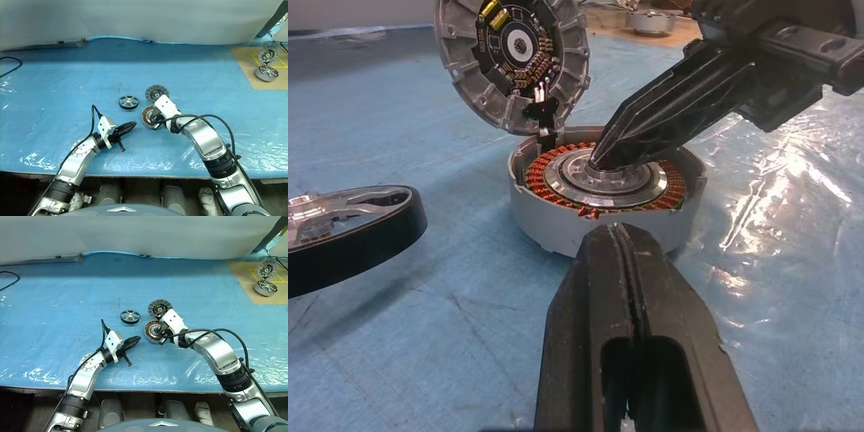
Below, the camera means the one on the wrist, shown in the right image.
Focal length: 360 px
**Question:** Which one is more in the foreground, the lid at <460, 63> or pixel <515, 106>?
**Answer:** The closer one is the lid at <460, 63>.

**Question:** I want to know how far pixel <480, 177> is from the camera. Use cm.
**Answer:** Roughly 22.1 cm.

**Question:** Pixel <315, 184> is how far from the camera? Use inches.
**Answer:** Its depth is about 8.2 in.

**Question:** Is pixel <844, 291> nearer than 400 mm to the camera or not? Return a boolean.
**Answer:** true

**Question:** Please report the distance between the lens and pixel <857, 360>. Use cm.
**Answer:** 12.8 cm.

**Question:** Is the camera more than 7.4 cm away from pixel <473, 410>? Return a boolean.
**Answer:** true

